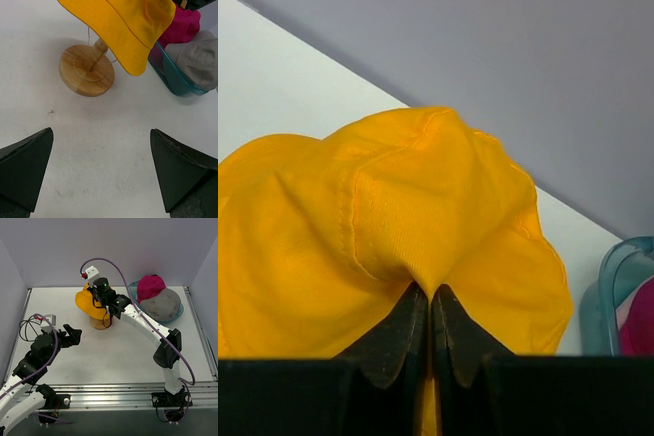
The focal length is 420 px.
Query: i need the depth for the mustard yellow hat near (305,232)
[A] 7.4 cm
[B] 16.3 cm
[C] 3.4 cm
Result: B
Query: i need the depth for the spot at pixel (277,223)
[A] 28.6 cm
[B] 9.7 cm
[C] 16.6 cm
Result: C
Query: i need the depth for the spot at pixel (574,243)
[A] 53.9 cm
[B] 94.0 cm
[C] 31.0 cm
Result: A
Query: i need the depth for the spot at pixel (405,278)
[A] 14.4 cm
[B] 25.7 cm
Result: A
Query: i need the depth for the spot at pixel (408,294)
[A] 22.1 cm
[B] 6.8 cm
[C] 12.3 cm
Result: C
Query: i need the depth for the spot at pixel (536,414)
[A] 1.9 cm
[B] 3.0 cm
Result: B
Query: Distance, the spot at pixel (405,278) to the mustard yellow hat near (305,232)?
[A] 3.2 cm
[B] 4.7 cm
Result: B
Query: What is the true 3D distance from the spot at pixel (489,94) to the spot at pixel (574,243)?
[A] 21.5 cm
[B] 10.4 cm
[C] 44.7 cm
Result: A
